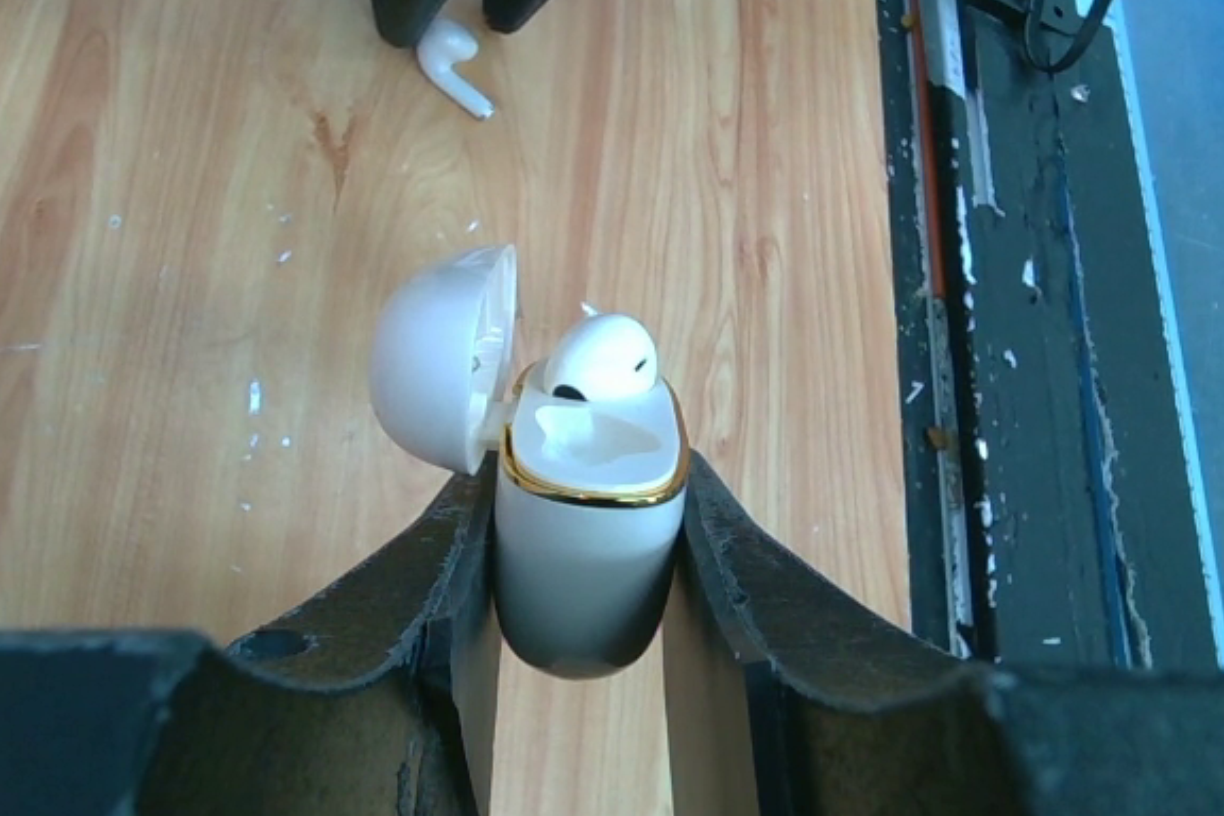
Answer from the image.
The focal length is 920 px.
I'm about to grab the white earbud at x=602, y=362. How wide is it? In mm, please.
15 mm
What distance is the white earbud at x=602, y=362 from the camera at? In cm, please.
12.4 cm from the camera.
